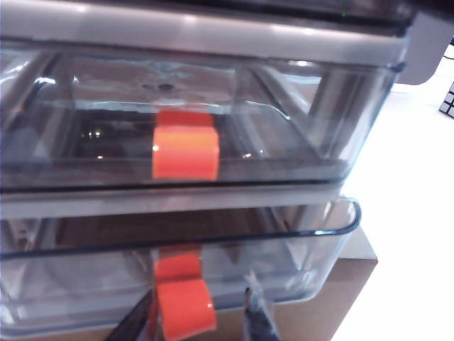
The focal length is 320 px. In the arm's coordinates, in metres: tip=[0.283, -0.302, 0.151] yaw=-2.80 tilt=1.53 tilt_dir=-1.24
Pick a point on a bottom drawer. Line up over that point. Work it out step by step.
Bottom drawer: pixel (81, 277)
Where the gripper would land: (199, 310)
Gap right in the image ≈ -0.044 m
Gap up in the image ≈ 0.022 m
Image right, in the arm's axes = (cos(yaw), sin(yaw)) = (cos(-2.80), sin(-2.80)) = (-0.942, -0.335)
Image up, in the arm's axes = (-sin(yaw), cos(yaw)) = (0.335, -0.942)
Move = gap right * image right + gap up * image up = -0.044 * (-0.942, -0.335) + 0.022 * (0.335, -0.942) = (0.049, -0.006) m
New position = tip + move = (0.283, -0.302) + (0.049, -0.006) = (0.332, -0.308) m
Distance to move = sqrt(0.049^2 + (-0.006)^2) = 0.049 m
Lined up already (within 0.02 m)? 0.049 >= 0.02, so no
